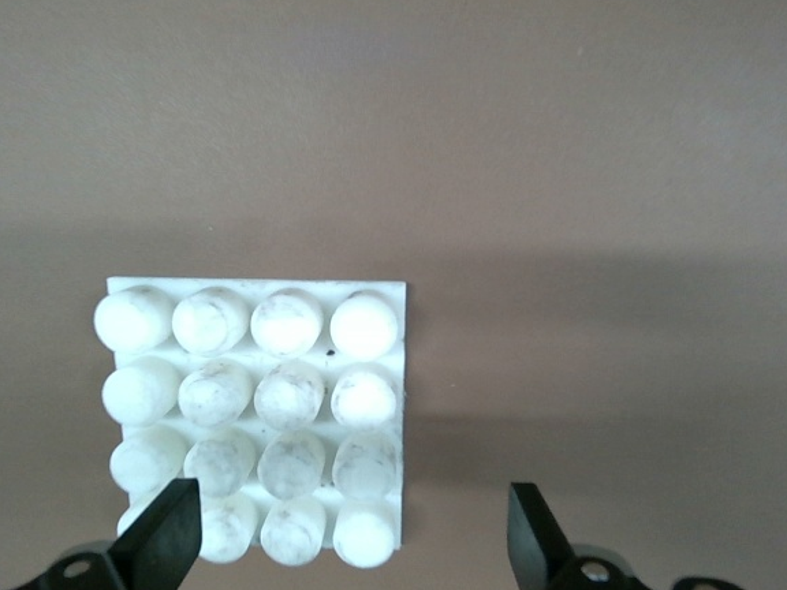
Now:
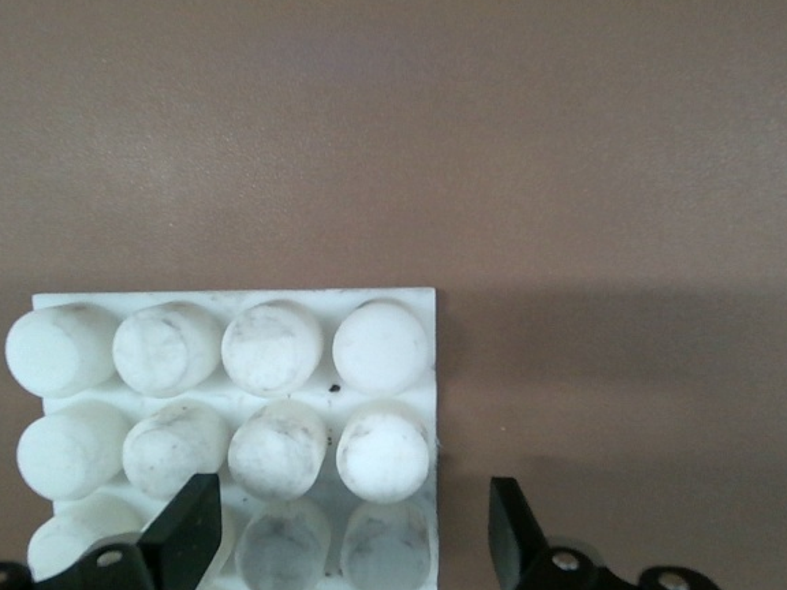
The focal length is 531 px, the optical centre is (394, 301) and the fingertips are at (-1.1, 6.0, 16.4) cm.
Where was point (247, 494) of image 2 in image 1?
[267, 426]
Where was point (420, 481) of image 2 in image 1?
[389, 420]
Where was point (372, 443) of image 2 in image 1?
[356, 393]
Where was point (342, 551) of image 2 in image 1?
[333, 466]
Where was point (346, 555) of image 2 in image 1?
[336, 469]
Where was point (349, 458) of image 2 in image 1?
[340, 402]
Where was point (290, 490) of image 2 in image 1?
[298, 424]
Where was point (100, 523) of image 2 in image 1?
[161, 444]
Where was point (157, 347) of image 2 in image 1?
[206, 322]
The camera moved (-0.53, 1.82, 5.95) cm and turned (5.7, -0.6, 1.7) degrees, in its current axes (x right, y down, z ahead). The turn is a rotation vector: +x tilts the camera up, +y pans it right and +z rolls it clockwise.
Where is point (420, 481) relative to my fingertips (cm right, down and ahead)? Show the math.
Match in image 1: (389, 420)
Lens distortion: small
With the camera's turn undone = (389, 420) rotated by (-5.7, 0.6, -1.7) degrees = (399, 477)
Disparity in x = 399 − 420 = -21 px
Pixels from centre = 399 − 394 = 5 px
Depth = (focal length × move right − pixels from centre × move ahead) / disparity = (531 × (-0.53) − 5 × 5.95) / (-21) = (-281.43 − 29.75) / (-21) = -311.18 / (-21) = 14.8 cm
Right of the camera = (x − centre x) × depth / focal length = (420 − 394) × 14.8 / 531 = 0.7 cm
Down from the camera = (y − centre y) × depth / focal length = (481 − 301) × 14.8 / 531 = 5.0 cm
From the fingertips = (right, down, depth) − fingertips = (0.7, 5.0, 14.8) − (-1.1, 6.0, 16.4) = (1.8, -1.0, -1.6) cm
Would closing now pinch that exact spot? maybe
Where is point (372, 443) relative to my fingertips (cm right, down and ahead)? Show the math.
Match in image 1: (356, 393)
Lens distortion: small
With the camera's turn undone = (356, 393) rotated by (-5.7, 0.6, -1.7) degrees = (364, 450)
Disparity in x = 364 − 372 = -8 px, too small to triangulate
Depth ≈ 15.2 cm
Right of the camera = (x − centre x) × depth / focal length = (372 − 394) × 15.2 / 531 = -0.6 cm
Down from the camera = (y − centre y) × depth / focal length = (443 − 301) × 15.2 / 531 = 4.1 cm
From the fingertips = (right, down, depth) − fingertips = (-0.6, 4.1, 15.2) − (-1.1, 6.0, 16.4) = (0.5, -1.9, -1.2) cm
Would closing now pinch that exact spot? no
